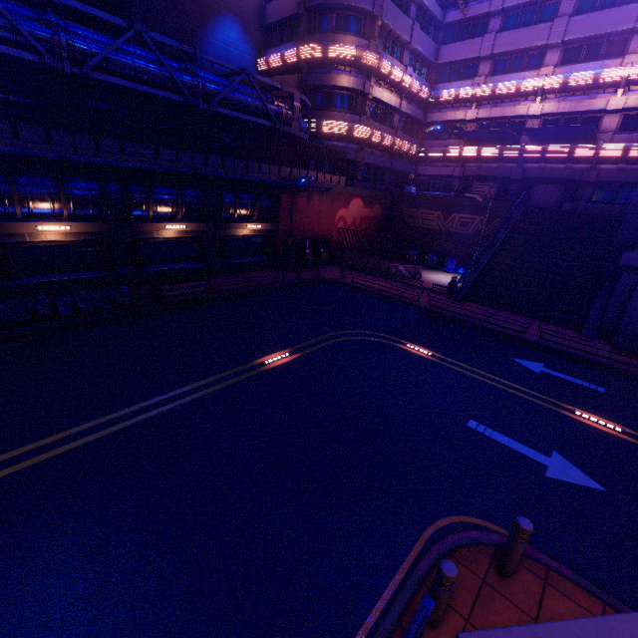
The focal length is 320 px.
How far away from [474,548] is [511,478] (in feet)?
7.96

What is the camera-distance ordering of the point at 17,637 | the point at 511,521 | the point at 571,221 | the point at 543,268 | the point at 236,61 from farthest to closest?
the point at 236,61 > the point at 571,221 > the point at 543,268 > the point at 511,521 > the point at 17,637

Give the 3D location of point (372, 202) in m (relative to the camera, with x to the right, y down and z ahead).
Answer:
(4.85, -10.55, 28.98)

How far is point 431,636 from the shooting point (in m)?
4.16

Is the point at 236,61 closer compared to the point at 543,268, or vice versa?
the point at 543,268

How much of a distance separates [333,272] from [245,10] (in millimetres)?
21709

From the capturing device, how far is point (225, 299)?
1620 centimetres

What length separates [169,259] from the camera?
18172mm

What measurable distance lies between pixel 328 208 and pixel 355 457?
842 inches

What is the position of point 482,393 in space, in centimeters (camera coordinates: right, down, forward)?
(521, 236, 1014)

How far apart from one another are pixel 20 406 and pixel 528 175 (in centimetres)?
3444

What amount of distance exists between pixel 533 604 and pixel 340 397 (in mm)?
5577

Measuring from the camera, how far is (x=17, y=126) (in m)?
11.8

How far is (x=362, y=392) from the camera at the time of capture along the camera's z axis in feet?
31.4

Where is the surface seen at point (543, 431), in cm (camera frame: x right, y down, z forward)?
(608, 303, 863)

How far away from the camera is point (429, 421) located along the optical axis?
8.59 meters

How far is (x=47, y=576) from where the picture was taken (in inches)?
179

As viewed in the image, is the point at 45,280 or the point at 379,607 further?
the point at 45,280

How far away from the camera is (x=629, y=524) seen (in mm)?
6188

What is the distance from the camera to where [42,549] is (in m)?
4.86

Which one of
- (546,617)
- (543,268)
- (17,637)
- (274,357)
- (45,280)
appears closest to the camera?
(17,637)

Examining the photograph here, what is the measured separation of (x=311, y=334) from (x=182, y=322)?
531 centimetres

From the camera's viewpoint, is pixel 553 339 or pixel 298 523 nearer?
pixel 298 523
